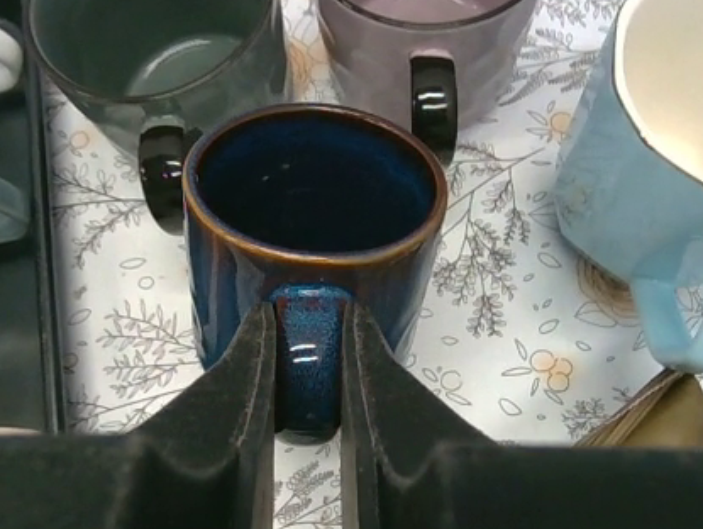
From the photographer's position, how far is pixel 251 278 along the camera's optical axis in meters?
0.142

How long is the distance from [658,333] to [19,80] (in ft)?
0.991

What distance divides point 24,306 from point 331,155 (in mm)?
176

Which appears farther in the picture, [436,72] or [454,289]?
[454,289]

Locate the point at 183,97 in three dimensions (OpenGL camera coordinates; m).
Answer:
(-0.055, 0.055, -0.215)

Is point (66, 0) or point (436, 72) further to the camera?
point (66, 0)

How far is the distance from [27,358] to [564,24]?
0.284 meters

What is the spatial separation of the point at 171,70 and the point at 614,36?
0.198 metres

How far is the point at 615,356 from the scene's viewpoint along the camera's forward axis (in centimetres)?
26.7

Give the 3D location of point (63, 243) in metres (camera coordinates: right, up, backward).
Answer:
(-0.129, 0.009, -0.291)

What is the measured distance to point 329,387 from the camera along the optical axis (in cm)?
12.8

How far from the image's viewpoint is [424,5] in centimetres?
30.7

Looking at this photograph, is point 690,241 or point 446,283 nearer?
point 690,241

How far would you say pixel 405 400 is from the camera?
0.093 meters

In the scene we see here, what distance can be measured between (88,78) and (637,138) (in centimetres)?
20.1

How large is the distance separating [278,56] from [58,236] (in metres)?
0.132

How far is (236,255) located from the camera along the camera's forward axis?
0.459 ft

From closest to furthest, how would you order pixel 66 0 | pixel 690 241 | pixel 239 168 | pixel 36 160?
pixel 239 168
pixel 690 241
pixel 66 0
pixel 36 160

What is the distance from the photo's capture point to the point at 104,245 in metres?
0.290

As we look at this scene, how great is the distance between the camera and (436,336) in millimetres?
272

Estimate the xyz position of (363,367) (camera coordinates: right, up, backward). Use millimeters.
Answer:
(2, -16, -106)

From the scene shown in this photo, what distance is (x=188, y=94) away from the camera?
21.4 cm

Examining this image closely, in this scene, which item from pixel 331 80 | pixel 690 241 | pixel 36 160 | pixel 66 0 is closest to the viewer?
pixel 690 241
